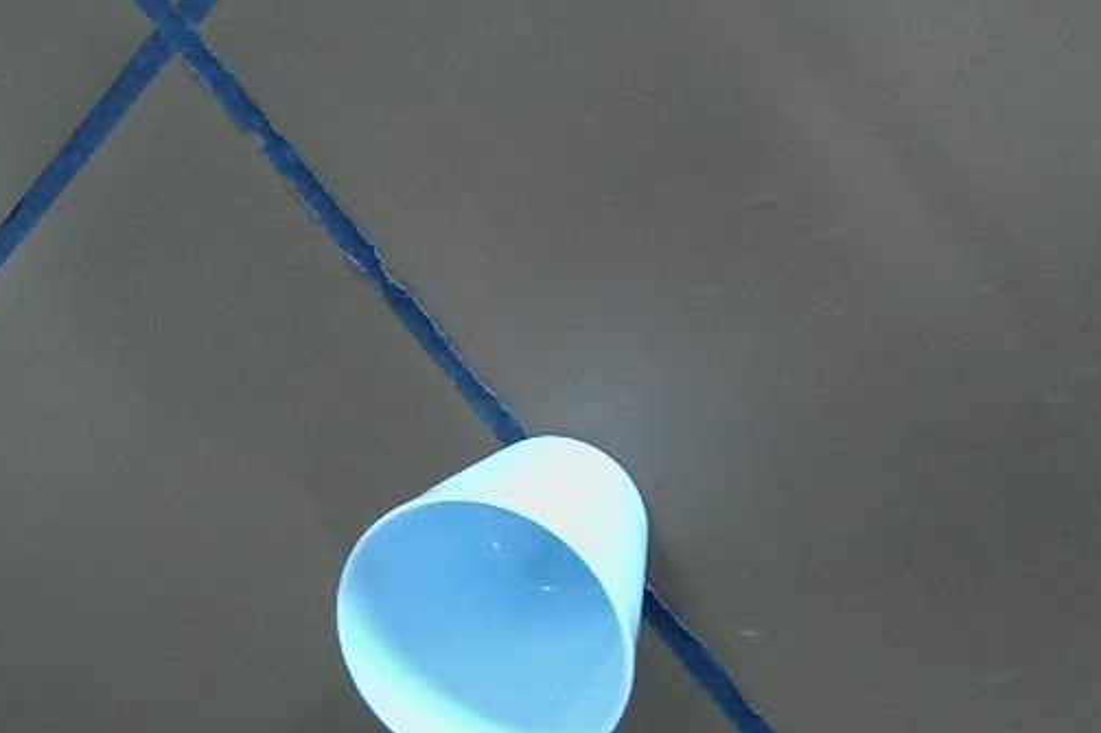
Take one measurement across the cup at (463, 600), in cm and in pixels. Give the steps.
True span ≈ 7.6 cm
Opposite edges: (341, 587), (639, 620)
Span in pixels = √((639 - 341)² + (620 - 587)²) = 300 px
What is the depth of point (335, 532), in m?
0.35
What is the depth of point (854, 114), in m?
0.27
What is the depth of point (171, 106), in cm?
33.0
